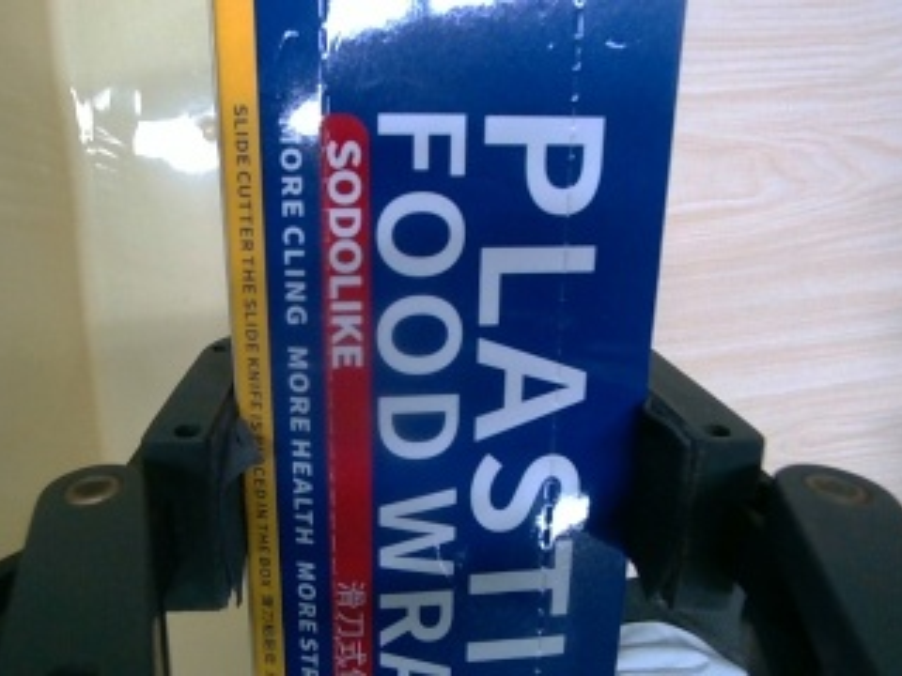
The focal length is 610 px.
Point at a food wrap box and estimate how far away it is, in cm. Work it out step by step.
Pixel: (446, 130)
Endpoints: (235, 338), (649, 338)
Size in the image = 649 - 235 = 414 px
Actual size ≈ 5.4 cm
Distance from the camera = focal length · actual size / size in the image = 610 · 5.4 / 414 = 8.0 cm
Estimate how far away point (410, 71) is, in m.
0.072
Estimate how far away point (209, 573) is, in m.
0.075
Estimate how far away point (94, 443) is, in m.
0.309
